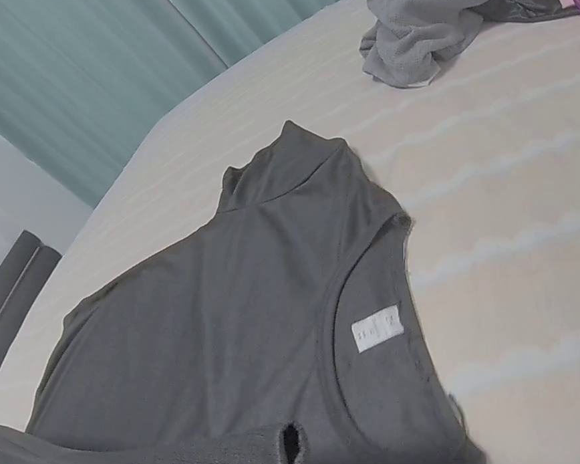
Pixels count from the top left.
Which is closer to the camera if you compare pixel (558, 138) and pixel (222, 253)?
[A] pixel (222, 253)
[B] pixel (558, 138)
B
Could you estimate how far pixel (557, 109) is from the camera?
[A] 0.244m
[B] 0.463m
A
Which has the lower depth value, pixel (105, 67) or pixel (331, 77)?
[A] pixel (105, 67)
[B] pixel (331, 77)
B
